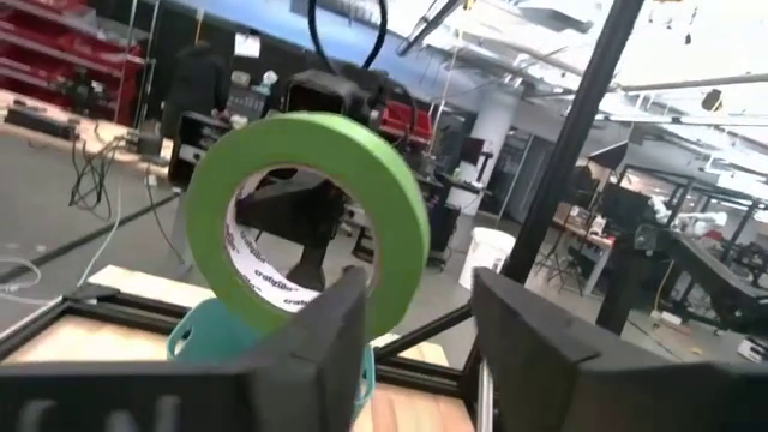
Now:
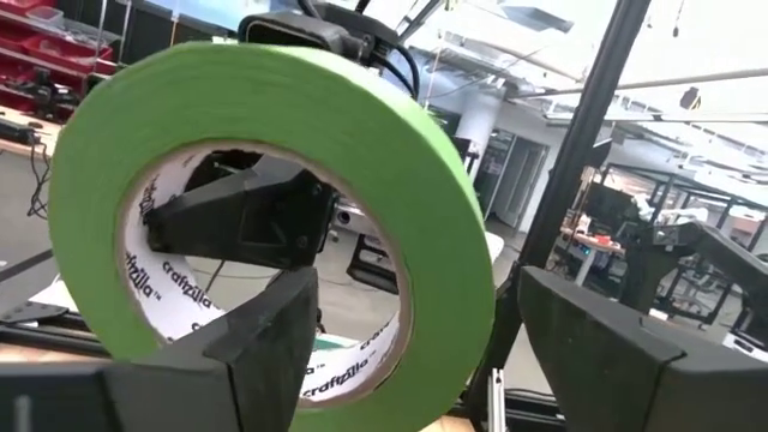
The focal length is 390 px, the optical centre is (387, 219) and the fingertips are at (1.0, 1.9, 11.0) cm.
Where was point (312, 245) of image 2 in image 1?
[328, 232]
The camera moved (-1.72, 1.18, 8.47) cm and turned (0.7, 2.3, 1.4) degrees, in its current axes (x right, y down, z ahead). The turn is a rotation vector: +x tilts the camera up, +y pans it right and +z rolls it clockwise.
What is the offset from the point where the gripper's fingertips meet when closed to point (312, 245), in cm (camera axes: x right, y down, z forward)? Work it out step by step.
In image 1: (328, 232)
Lens distortion: small
With the camera's turn undone = (328, 232) rotated by (-0.7, -2.3, -1.4) degrees = (312, 239)
Disparity in y = 239 − 245 = -6 px, too small to triangulate
Depth by eye ≈ 17.1 cm
Right of the camera = (x − centre x) × depth / focal length = (312 − 387) × 17.1 / 390 = -3.3 cm
Down from the camera = (y − centre y) × depth / focal length = (245 − 219) × 17.1 / 390 = 1.1 cm
From the fingertips = (right, down, depth) − fingertips = (-3.3, 1.1, 17.1) − (1.0, 1.9, 11.0) = (-4.3, -0.8, 6.1) cm
Between the fingers? no
